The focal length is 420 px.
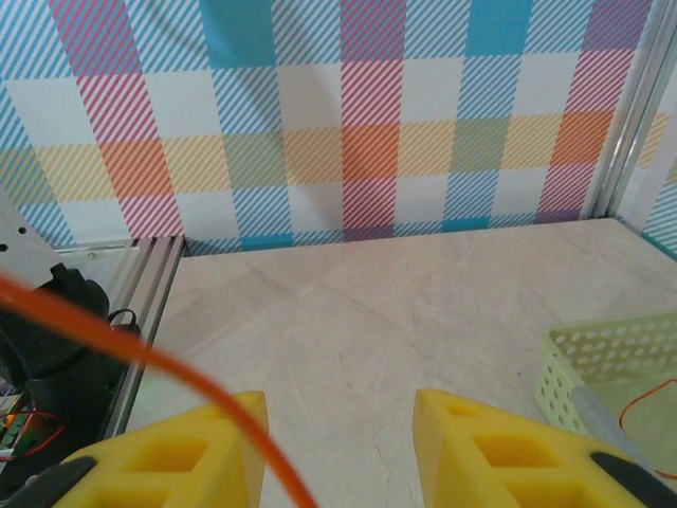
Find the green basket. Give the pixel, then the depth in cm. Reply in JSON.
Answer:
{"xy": [613, 355], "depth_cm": 38.9}

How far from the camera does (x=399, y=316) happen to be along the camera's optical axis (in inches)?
19.72

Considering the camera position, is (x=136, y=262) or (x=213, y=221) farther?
(x=213, y=221)

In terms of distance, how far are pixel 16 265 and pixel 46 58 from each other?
351mm

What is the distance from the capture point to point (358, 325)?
1.610ft

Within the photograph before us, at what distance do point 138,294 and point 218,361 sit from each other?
7.00 inches

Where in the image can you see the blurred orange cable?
(158, 361)

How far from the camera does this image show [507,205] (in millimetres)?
722

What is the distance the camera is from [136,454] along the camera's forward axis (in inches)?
2.58

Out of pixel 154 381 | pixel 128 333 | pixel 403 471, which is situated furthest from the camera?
pixel 128 333

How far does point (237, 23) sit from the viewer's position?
518 mm

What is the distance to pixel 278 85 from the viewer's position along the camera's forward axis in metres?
0.56

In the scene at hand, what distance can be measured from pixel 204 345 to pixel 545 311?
1.330 feet

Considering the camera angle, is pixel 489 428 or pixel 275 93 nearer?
pixel 489 428

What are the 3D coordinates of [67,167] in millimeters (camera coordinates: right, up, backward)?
(-382, 126, -591)

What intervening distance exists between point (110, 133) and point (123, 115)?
0.03 m

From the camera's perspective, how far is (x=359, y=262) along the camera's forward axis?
1.957ft

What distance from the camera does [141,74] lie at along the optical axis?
53.7 centimetres

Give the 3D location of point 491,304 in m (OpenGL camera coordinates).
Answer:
(0.196, -0.061, -0.515)
